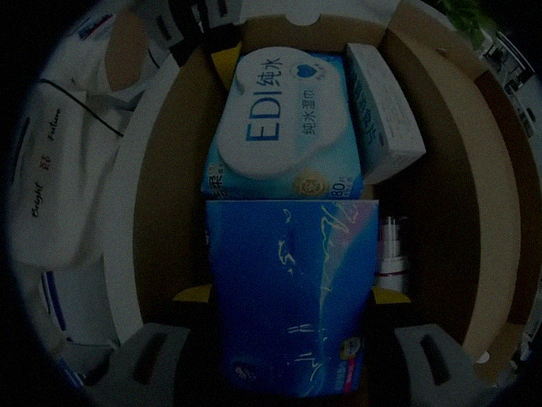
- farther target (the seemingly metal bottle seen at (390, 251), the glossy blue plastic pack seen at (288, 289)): the seemingly metal bottle
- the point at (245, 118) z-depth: 3.6 in
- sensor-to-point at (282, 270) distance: 3.2 in
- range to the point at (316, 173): 3.5 in
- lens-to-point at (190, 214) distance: 4.1 in
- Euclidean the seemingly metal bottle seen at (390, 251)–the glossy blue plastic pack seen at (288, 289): 3.0 in
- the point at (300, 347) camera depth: 2.8 in
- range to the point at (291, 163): 3.4 in
